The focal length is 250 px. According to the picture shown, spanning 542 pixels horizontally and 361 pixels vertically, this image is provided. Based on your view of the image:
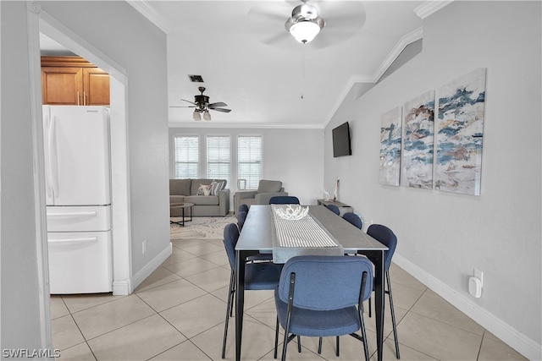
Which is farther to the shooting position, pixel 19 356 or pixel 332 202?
pixel 332 202

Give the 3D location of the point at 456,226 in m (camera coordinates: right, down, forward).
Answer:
(1.60, 0.40, 2.20)

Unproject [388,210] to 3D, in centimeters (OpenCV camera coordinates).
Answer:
(151, 39, 327)

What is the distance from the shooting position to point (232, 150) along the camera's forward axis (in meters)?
7.40

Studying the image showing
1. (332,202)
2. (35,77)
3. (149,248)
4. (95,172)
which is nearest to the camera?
(35,77)

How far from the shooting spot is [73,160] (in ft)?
7.32

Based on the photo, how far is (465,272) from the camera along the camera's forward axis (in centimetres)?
211

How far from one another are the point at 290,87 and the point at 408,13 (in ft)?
8.00

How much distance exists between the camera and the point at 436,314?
6.85ft

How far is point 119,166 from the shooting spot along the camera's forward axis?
234cm

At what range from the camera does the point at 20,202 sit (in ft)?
4.46

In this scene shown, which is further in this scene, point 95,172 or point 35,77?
point 95,172

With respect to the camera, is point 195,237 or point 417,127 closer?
point 417,127

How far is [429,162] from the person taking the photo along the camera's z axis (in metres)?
2.46

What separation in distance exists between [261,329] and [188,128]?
21.2ft

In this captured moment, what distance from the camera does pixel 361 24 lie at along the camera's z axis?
9.31ft

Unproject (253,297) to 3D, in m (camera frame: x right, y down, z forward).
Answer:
(-0.16, 1.09, 2.38)

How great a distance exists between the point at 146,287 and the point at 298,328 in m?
1.92

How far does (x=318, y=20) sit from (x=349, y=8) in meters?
0.40

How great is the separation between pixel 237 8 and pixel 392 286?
10.6 feet

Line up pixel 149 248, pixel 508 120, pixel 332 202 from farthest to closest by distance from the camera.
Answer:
pixel 332 202 → pixel 149 248 → pixel 508 120

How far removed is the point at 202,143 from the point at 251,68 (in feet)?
12.5

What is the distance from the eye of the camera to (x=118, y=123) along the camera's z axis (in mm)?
2314
